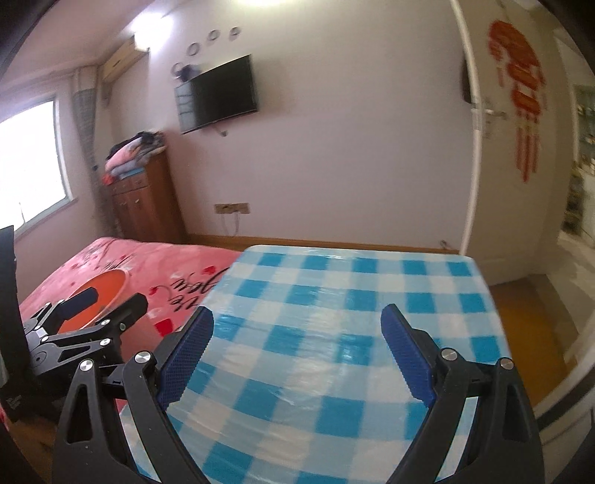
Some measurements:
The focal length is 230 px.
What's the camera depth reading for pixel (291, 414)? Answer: 23.7 cm
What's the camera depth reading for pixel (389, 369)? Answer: 27.4 cm
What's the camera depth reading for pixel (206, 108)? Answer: 134.6 cm
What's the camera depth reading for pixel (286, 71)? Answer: 114.4 cm
